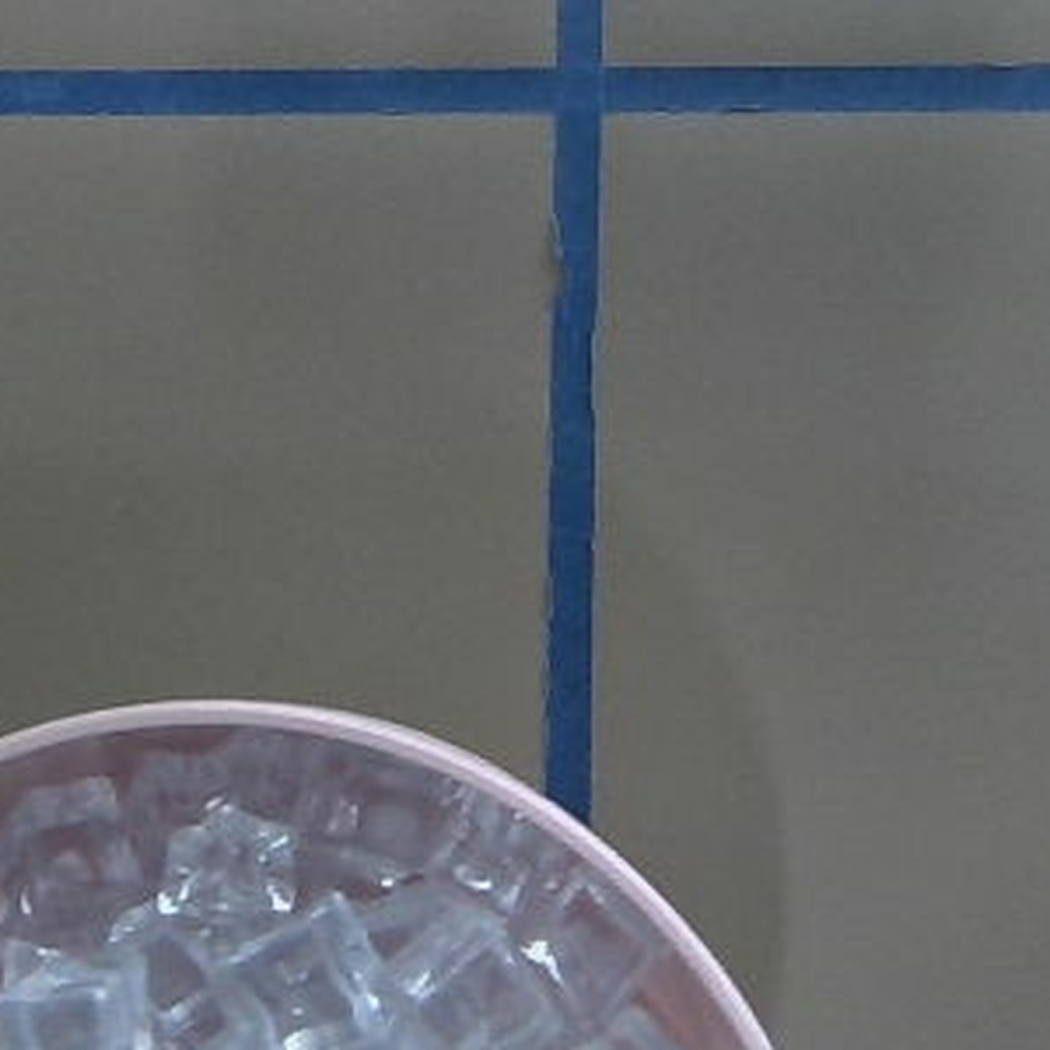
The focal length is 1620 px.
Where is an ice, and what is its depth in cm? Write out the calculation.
Position in the image: (309, 974)
Edge pixels: (282, 928), (346, 1044)
Apparent size = √((346 − 282)² + (1044 − 928)²) = 132 px
Physical size ≈ 2.4 cm
Depth = focal length × physical size / apparent size = 1620 × 2.4 / 132 = 29.5 cm
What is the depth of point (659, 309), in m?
0.353
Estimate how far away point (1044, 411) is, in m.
0.346
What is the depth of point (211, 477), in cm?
36.0
